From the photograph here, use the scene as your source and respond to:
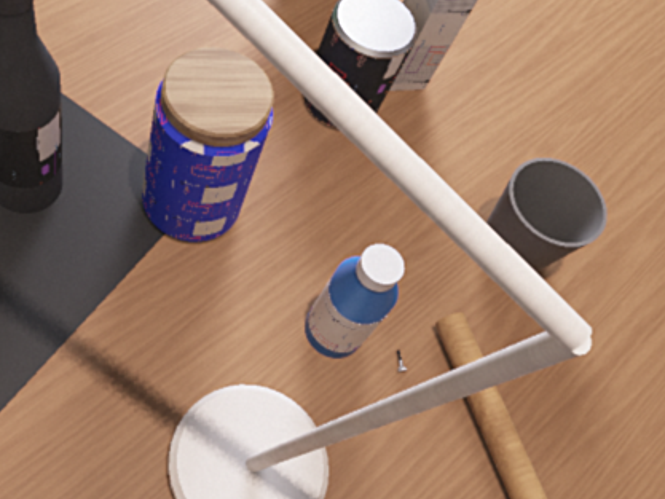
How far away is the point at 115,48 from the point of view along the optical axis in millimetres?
747

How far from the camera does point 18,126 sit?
54.3 cm

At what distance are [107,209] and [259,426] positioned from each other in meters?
0.221

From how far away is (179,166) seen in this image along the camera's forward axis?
58.0cm

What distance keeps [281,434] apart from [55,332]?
7.42 inches

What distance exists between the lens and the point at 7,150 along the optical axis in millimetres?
567

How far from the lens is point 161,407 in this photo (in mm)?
605

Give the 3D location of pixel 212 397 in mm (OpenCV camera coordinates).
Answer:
(-89, 110, 602)

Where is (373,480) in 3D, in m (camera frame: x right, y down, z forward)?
(0.030, 0.174, 0.627)

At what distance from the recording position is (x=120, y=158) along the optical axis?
69.4 cm

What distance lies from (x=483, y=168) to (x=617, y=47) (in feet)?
0.827

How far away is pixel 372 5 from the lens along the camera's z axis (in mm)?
703

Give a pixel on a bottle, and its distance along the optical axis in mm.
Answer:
(354,302), 586 mm

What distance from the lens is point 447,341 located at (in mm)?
681
